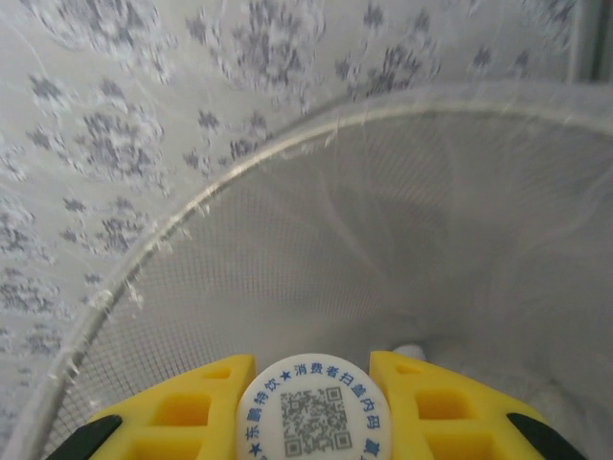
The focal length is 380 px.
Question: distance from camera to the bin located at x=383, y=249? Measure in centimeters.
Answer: The bin located at x=383, y=249 sits about 22.6 centimeters away.

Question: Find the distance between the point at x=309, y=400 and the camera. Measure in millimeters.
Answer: About 67 millimeters.

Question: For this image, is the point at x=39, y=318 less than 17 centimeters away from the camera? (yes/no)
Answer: no

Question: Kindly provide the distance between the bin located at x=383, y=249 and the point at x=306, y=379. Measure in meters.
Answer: approx 0.163 meters

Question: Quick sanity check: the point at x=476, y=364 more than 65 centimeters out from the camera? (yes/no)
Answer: no

